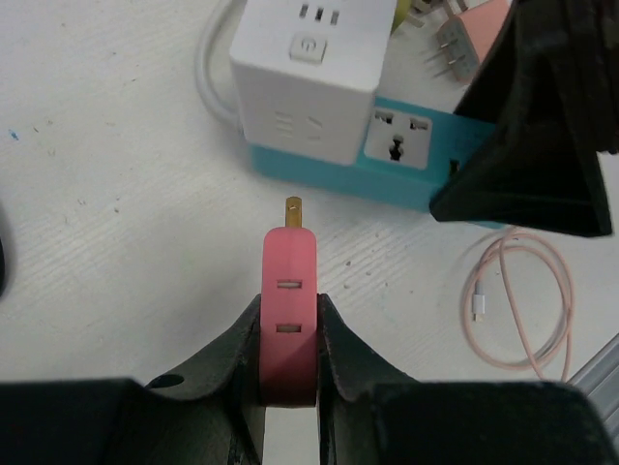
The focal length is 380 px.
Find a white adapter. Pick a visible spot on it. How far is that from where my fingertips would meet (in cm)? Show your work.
Where the fingertips would meet: pixel (294, 298), depth ≈ 14.8 cm
White adapter: pixel (306, 57), depth ≈ 13.5 cm
Ahead = object depth − fingertip depth = 13.5 − 14.8 = -1.3 cm
Right of the fingertips ≈ 0.5 cm
Down from the fingertips ≈ -8.8 cm
Distance = √(ahead² + right² + down²) = √((-1.3)² + 0.5² + (-8.8)²) = 8.9 cm
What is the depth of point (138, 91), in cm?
21.7
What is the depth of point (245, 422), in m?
0.079
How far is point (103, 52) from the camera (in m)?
0.212
